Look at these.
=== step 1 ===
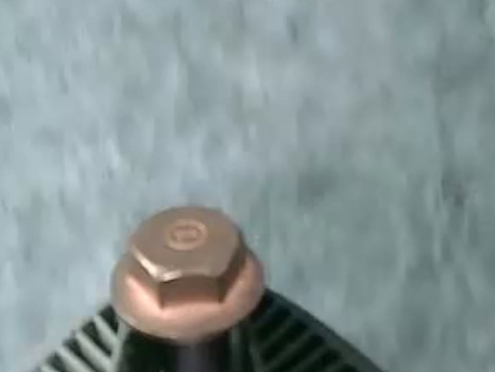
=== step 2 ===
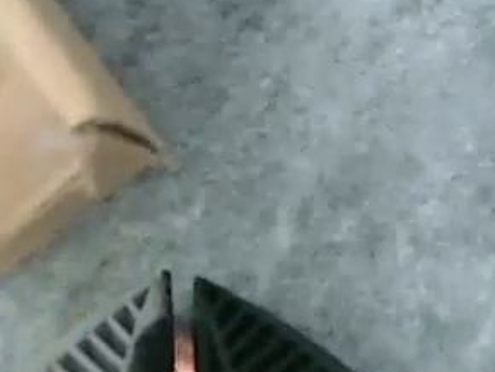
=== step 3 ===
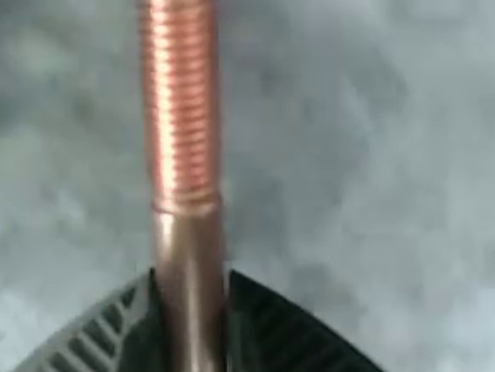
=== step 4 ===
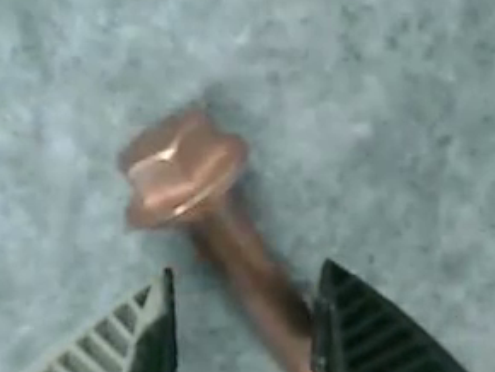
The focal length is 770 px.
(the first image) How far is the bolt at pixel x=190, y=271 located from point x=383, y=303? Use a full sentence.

Point x=383, y=303 lies at a distance from the bolt at pixel x=190, y=271 of about 7.3cm.

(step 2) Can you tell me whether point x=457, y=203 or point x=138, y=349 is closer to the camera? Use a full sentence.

Measured from the camera, the closer of point x=457, y=203 and point x=138, y=349 is point x=138, y=349.

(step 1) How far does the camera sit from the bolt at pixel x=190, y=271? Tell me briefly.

The bolt at pixel x=190, y=271 sits 10.0cm from the camera.

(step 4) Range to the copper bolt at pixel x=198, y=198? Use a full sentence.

Looking through the camera, the copper bolt at pixel x=198, y=198 is about 11.4cm away.

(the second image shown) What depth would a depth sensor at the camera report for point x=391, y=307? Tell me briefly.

The camera sees point x=391, y=307 at a depth of 13.4cm.

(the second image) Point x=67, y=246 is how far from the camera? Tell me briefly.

The camera's distance to point x=67, y=246 comes out to 14.3cm.

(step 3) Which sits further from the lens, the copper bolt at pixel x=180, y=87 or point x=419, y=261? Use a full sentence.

From the camera's viewpoint, the farther of point x=419, y=261 and the copper bolt at pixel x=180, y=87 is point x=419, y=261.

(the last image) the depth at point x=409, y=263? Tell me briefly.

The distance between the lens and point x=409, y=263 is 12.8cm.

